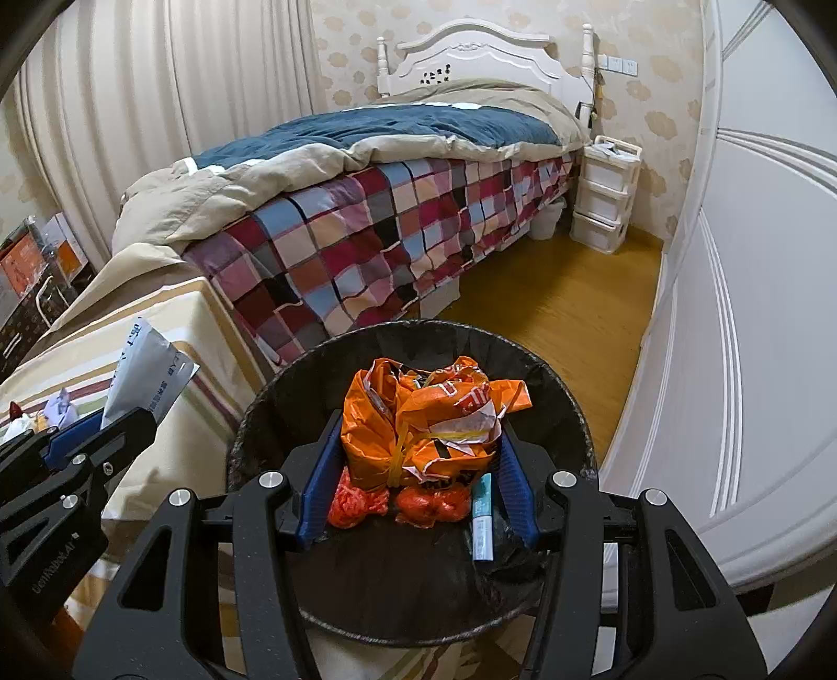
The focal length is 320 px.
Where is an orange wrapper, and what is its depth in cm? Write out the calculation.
Location: (414, 426)
Edges: (342, 427), (506, 413)
Apparent span = √((506 - 342)² + (427 - 413)²) = 165 px
Actual span ≈ 5.2 cm
Distance = focal length · actual span / apparent span = 320 · 5.2 / 165 = 10.1 cm
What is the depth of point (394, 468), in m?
0.092
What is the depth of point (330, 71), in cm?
178.1
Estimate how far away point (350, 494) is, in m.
0.265
